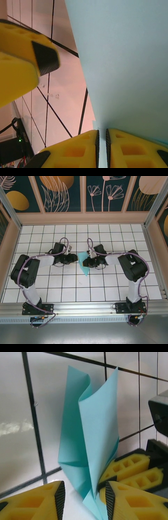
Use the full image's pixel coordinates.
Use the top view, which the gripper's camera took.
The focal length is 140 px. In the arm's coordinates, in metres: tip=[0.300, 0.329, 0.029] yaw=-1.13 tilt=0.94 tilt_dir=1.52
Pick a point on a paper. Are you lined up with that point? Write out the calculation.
Paper: at (146, 70)
Spot straight below the gripper: (118, 130)
Gap right in the image: about 0.025 m
Gap up in the image: about 0.044 m
Image right, in the arm's axes = (cos(yaw), sin(yaw)) = (cos(-1.13), sin(-1.13)) = (0.427, -0.904)
Image up, in the arm's axes = (-sin(yaw), cos(yaw)) = (0.904, 0.427)
Move = gap right * image right + gap up * image up = 0.025 * (0.427, -0.904) + 0.044 * (0.904, 0.427) = (0.050, -0.004) m
Target = tip + move = (0.300, 0.329) + (0.050, -0.004) = (0.350, 0.325) m
Length of the move = sqrt(0.050^2 + (-0.004)^2) = 0.050 m
Lined up (within 0.02 m)? 0.050 >= 0.02, so no
